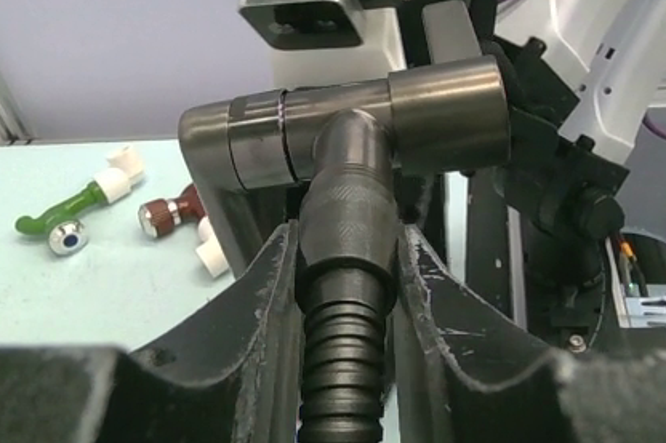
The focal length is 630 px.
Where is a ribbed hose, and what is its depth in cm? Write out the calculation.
Location: (343, 419)
Endpoints: (301, 405), (381, 410)
Size in the image = √((381 - 301)² + (410 - 405)²) = 80 px
Real size ≈ 1.5 cm
Distance from the camera = focal length · real size / size in the image = 630 · 1.5 / 80 = 11.8 cm
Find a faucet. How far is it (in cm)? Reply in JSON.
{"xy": [434, 117], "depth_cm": 17.0}
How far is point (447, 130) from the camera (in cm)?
17.0
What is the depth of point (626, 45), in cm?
41.9
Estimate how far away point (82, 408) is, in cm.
3.8
